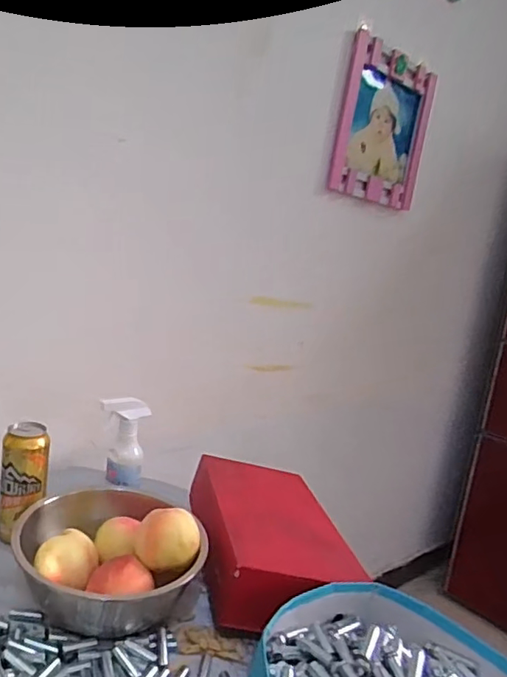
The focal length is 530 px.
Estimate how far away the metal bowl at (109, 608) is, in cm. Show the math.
Opposite edges: (12, 552), (208, 552)
Actual span ≈ 24.5 cm
Span in pixels = 208 - 12 = 196 px
Distance from the camera = focal length · actual span / span in pixels = 530 · 24.5 / 196 = 66.2 cm
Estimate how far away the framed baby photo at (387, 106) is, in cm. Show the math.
Opposite edges: (395, 48), (363, 201)
Actual span ≈ 39.8 cm
Span in pixels = √((395 - 363)² + (201 - 48)²) = 156 px
Distance from the camera = focal length · actual span / span in pixels = 530 · 39.8 / 156 = 135.2 cm
